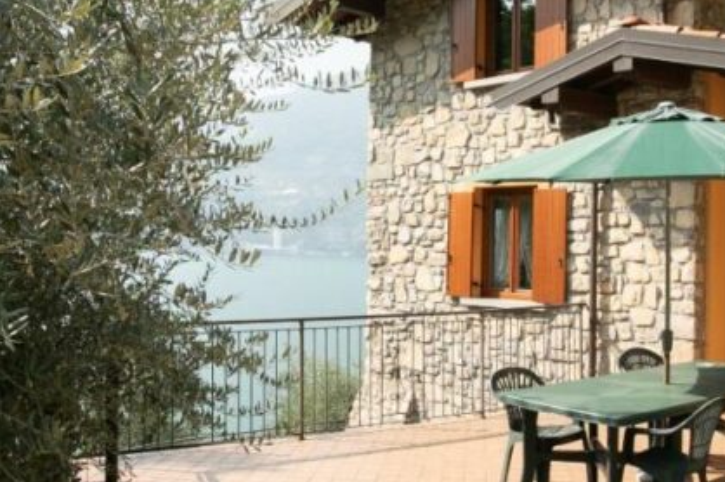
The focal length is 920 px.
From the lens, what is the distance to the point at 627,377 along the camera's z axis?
6039mm

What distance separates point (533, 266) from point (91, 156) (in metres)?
7.83

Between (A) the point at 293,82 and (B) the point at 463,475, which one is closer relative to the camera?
(A) the point at 293,82

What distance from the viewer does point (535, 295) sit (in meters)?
9.41

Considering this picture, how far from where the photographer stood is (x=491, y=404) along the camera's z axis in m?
9.80

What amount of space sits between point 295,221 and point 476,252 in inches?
299

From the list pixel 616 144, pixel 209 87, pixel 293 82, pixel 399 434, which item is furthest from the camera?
pixel 399 434

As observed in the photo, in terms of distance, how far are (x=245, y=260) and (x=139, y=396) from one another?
1.43ft

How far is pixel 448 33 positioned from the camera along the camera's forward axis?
35.9 feet

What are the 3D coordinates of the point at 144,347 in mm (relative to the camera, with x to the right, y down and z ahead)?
(-509, 249, 2217)

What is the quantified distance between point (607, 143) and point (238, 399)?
3486mm

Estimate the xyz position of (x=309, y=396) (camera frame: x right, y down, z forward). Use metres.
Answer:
(-0.67, 2.02, 12.22)

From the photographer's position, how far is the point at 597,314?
29.2 feet

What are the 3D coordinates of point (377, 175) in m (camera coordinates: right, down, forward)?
(0.21, -0.85, 11.76)

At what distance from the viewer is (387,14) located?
1176 centimetres

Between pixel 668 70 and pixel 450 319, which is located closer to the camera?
pixel 668 70

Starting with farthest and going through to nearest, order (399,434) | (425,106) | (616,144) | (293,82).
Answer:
(425,106) > (399,434) > (616,144) > (293,82)

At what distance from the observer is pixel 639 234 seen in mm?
8592

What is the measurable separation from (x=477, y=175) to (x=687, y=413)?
1.98 meters

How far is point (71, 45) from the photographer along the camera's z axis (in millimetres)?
2092

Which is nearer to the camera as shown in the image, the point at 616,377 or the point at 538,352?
the point at 616,377

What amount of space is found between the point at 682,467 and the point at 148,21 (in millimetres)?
3841

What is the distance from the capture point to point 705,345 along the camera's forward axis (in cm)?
811
